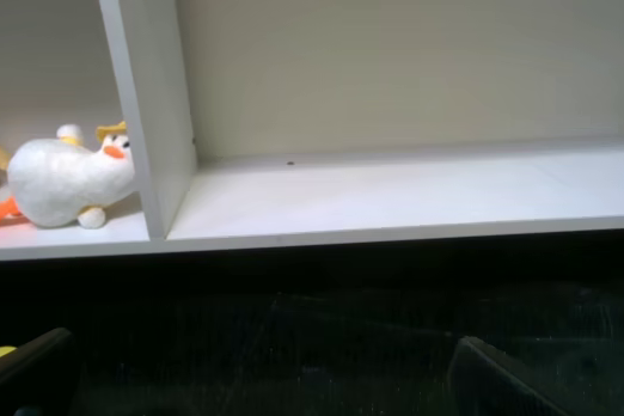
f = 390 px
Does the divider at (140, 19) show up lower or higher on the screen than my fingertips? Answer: In the image, the divider at (140, 19) appears higher than the fingertips.
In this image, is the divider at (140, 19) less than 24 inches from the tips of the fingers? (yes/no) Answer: Yes
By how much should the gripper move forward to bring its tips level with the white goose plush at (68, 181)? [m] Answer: Looks like 0.217 metres.
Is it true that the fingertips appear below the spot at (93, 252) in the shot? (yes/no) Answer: Yes.
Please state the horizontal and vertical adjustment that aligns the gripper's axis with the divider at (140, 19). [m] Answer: The gripper should go 0.097 metres left and 0.067 metres up.
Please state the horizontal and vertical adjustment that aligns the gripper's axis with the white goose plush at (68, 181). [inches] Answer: You'd move 6.4 inches left and 1.9 inches down.
